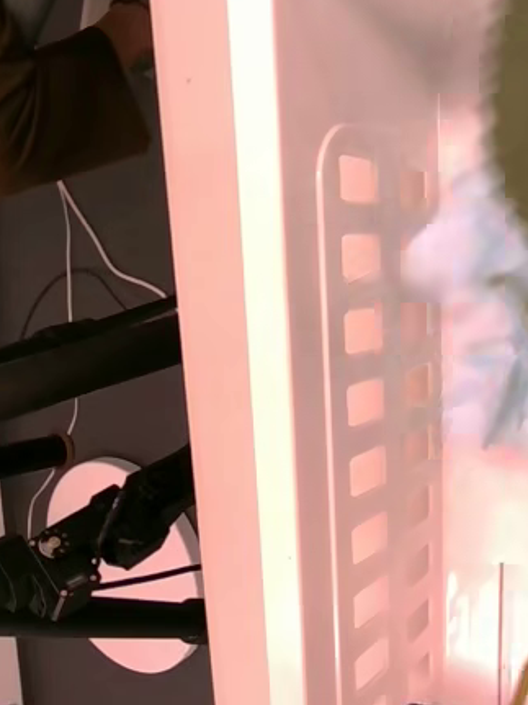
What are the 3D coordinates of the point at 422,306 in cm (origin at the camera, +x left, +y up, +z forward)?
(-6.2, 1.8, 26.1)

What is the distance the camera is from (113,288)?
1505 mm

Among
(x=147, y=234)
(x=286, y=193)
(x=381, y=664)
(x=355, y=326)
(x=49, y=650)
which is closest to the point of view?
(x=286, y=193)

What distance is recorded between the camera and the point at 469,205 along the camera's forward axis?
0.849ft

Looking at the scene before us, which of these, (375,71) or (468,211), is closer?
(375,71)

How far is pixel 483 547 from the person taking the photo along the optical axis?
27.3 centimetres

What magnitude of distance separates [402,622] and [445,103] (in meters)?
0.21

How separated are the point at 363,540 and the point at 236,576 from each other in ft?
0.17

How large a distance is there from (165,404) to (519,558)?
116.8 centimetres

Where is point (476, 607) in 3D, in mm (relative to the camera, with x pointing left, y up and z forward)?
(-92, -111, 277)

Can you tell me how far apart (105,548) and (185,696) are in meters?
1.24

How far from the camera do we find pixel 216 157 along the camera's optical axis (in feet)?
0.66

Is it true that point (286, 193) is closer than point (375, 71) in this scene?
Yes

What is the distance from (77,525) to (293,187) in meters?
0.39

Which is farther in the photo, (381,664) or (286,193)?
(381,664)

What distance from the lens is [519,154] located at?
0.808 feet

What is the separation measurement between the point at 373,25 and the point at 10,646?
210.8 centimetres

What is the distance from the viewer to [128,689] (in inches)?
64.26

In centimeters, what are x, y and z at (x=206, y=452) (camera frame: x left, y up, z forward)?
(2.0, -3.4, 21.8)

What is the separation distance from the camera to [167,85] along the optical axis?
20.9cm

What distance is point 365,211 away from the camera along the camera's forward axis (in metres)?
0.22

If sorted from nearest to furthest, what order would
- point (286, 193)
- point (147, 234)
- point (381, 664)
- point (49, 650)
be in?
1. point (286, 193)
2. point (381, 664)
3. point (147, 234)
4. point (49, 650)

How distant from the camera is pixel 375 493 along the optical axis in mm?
240
